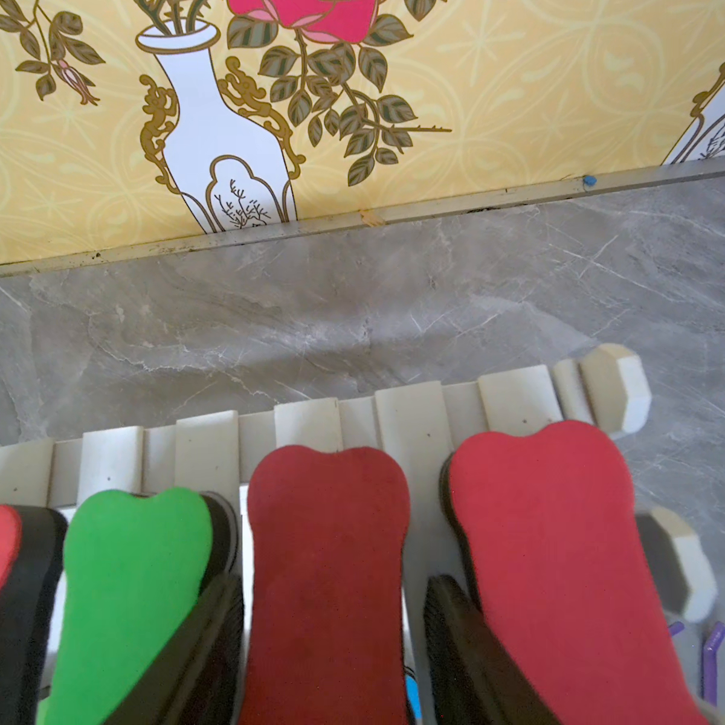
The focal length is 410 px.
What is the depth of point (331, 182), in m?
0.47
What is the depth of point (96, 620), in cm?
9.5
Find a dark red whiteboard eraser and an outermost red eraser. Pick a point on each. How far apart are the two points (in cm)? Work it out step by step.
Dark red whiteboard eraser: pixel (324, 541), depth ≈ 9.1 cm
Outermost red eraser: pixel (544, 552), depth ≈ 8.5 cm
Offset in the image plane ≈ 4.6 cm
Depth offset = 9.1 - 8.5 = 0.6 cm
Straight-line distance = sqrt(offset in the image plane^2 + depth offset^2) = sqrt(4.6^2 + 0.6^2) = 4.6 cm
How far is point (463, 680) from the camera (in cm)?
7.0
